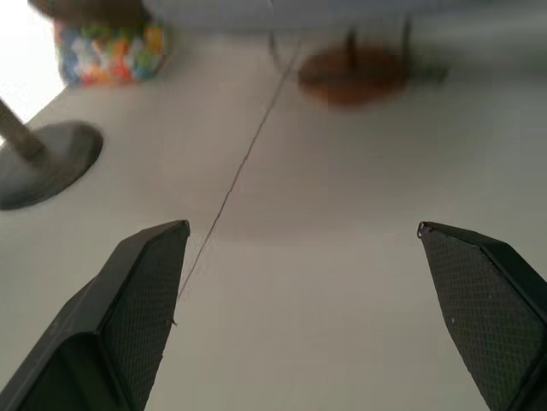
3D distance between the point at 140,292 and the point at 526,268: 8 centimeters
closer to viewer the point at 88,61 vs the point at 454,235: The point at 454,235
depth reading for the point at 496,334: 7 centimeters
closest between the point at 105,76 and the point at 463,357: The point at 463,357
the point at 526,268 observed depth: 7 centimeters
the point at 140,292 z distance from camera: 7 centimeters
